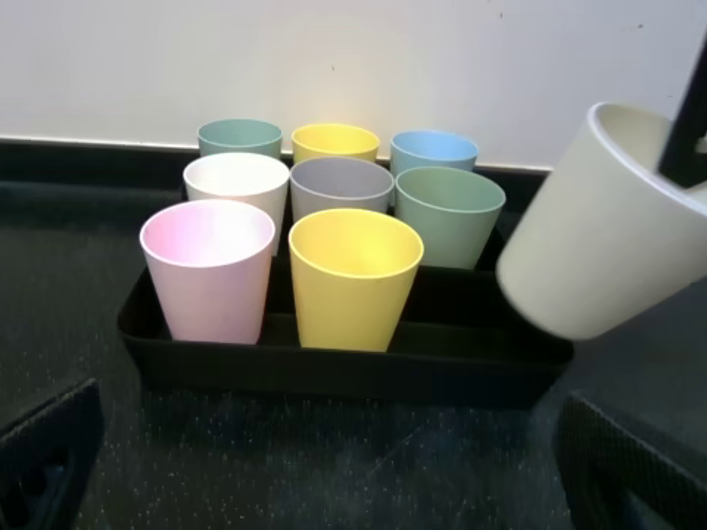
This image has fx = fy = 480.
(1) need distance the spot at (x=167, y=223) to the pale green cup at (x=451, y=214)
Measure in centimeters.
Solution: 18.4 cm
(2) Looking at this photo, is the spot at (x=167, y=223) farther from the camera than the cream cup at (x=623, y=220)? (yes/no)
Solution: Yes
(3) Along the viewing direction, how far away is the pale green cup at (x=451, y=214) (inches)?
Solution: 12.9 in
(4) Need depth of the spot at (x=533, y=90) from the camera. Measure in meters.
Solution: 0.459 m
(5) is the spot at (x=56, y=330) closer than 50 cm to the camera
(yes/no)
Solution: Yes
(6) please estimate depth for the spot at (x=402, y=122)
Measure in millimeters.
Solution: 468 mm
